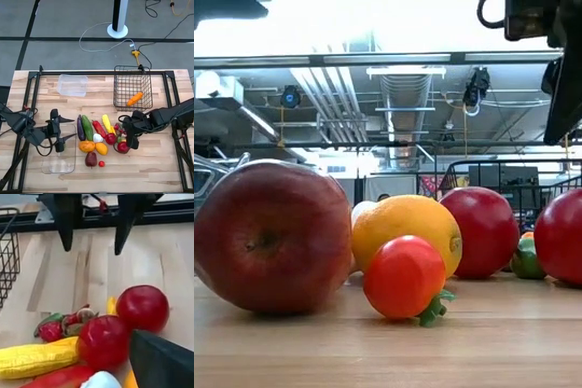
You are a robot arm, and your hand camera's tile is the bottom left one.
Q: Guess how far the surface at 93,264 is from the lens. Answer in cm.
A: 56.5 cm
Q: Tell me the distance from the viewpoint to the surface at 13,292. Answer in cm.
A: 50.7 cm
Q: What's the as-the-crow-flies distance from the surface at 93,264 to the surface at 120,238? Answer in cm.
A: 21.2 cm
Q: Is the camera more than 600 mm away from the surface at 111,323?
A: No
